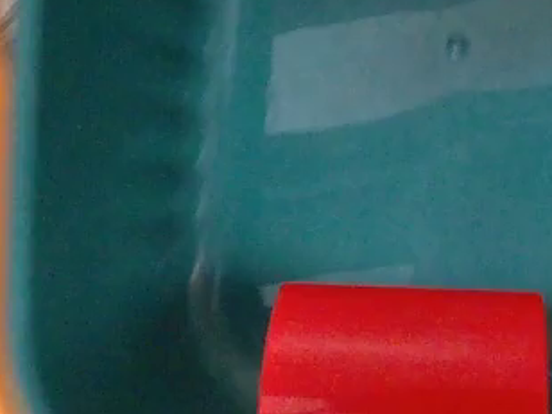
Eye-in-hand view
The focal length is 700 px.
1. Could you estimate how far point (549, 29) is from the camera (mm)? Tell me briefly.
174 millimetres from the camera.
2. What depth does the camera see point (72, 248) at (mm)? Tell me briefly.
That's 162 millimetres.
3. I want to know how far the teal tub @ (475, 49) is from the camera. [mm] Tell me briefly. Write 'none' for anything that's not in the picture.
I'd estimate 180 millimetres.
